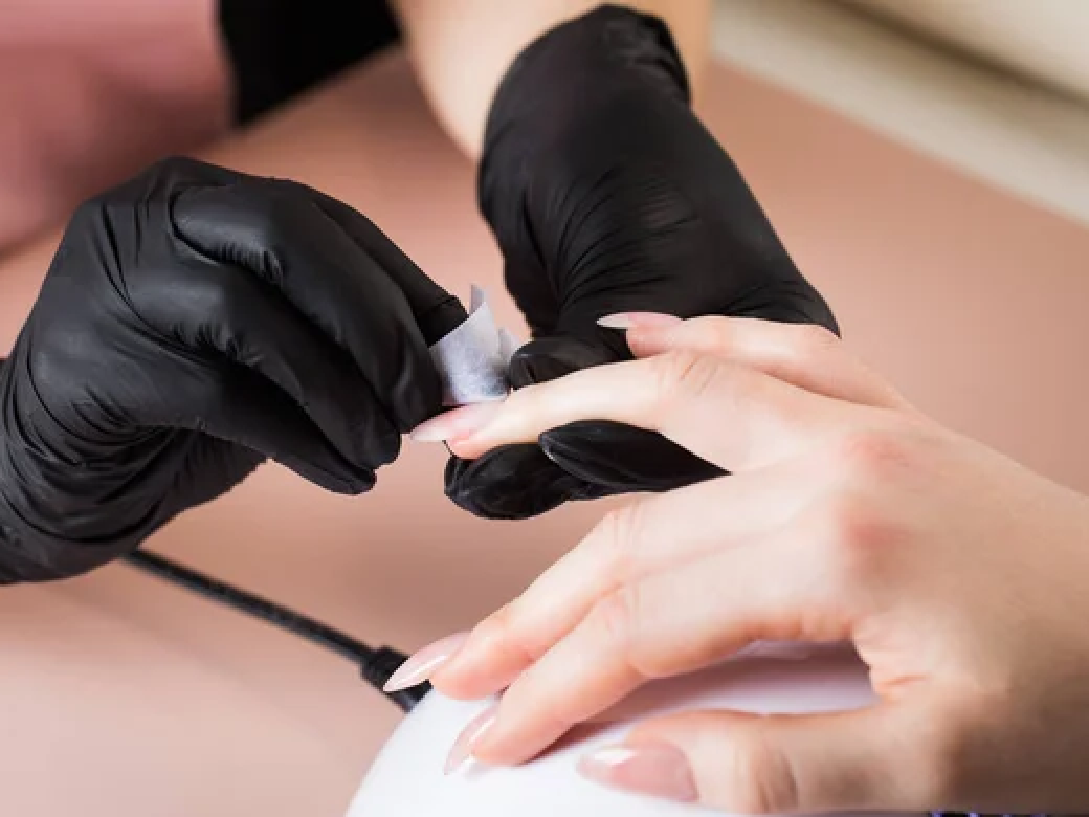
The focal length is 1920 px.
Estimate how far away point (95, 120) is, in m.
0.592
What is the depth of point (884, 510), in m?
0.342
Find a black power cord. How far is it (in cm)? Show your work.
Location: (290, 623)
Endpoints: (130, 551), (428, 690)
Span in the image = √((428 - 130)² + (690 - 551)²) = 329 px
True span ≈ 8.1 cm
Depth = focal length × true span / span in the image = 1920 × 8.1 / 329 = 47.3 cm
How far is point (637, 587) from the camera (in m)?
0.351
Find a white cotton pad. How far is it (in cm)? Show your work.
Location: (474, 357)
Endpoints: (465, 403), (484, 294)
Span in the image = √((484 - 465)² + (403 - 294)²) = 111 px
True span ≈ 2.2 cm
Depth = focal length × true span / span in the image = 1920 × 2.2 / 111 = 38.1 cm
